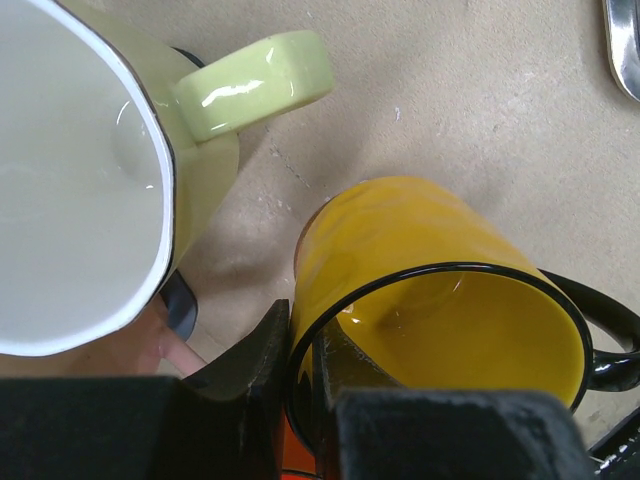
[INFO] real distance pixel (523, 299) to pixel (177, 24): 182 mm
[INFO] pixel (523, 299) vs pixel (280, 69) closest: pixel (280, 69)
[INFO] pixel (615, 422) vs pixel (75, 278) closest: pixel (75, 278)
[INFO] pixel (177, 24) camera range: 172 mm
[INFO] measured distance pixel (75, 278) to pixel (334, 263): 76 mm
